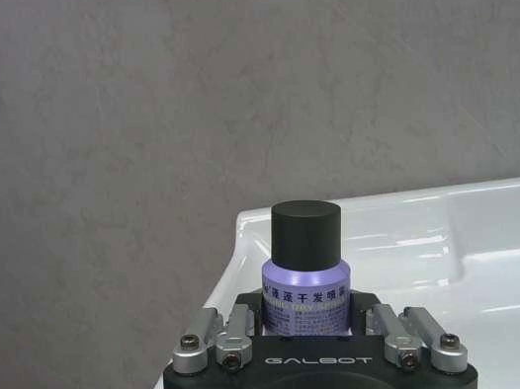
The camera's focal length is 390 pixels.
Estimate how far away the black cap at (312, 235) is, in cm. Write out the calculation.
Actual size: about 3.2 cm
Edges: (272, 235), (340, 235)
Apparent size = 340 - 272 = 68 px
Distance = focal length * actual size / apparent size = 390 * 3.2 / 68 = 18.4 cm
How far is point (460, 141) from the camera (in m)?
0.400
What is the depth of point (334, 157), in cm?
42.0
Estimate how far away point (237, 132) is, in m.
0.425
